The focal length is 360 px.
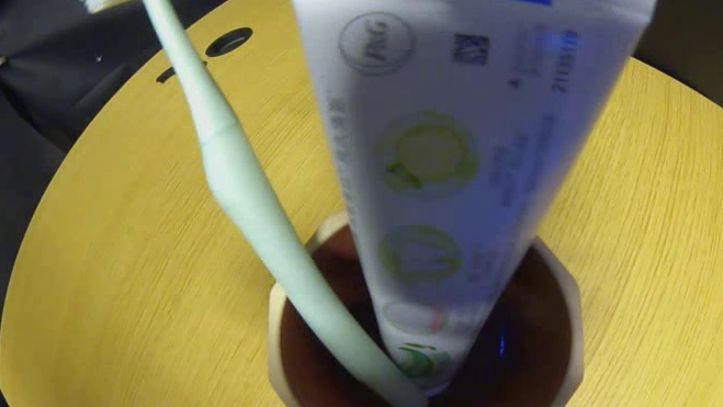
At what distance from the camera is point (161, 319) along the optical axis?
0.669ft

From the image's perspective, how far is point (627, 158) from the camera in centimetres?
18.4

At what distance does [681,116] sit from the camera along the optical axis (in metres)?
0.190

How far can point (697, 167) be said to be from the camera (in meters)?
0.169

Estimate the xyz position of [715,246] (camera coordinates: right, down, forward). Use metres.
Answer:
(0.227, 0.018, 0.142)

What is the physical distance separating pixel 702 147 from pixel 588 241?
0.505ft

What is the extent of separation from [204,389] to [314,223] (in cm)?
13.7

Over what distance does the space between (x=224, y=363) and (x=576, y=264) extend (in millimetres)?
214

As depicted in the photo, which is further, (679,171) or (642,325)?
(679,171)

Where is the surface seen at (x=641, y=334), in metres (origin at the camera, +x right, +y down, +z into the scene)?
(0.151, 0.075, 0.135)

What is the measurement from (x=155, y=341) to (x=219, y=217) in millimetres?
108

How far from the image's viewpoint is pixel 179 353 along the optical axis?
190 mm

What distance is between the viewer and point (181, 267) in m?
0.217

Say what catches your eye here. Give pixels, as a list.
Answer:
- toothbrush (244, 185)
- cup (425, 405)
- toothpaste (463, 142)

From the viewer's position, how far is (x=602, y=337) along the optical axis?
0.462ft

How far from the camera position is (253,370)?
175mm

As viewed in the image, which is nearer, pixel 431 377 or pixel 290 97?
pixel 431 377

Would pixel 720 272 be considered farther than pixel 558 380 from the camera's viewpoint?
Yes
